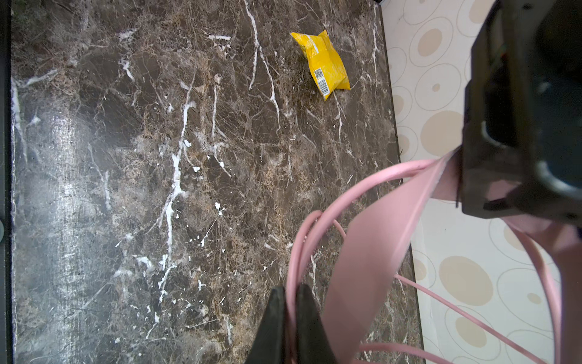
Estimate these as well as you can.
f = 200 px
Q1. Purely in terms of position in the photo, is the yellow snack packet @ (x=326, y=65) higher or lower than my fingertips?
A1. higher

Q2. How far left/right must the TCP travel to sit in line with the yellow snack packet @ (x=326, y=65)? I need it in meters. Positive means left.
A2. -0.073

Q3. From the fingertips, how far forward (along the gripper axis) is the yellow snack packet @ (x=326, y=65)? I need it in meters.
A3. 0.382

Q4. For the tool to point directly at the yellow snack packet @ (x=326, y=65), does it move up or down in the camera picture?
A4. up

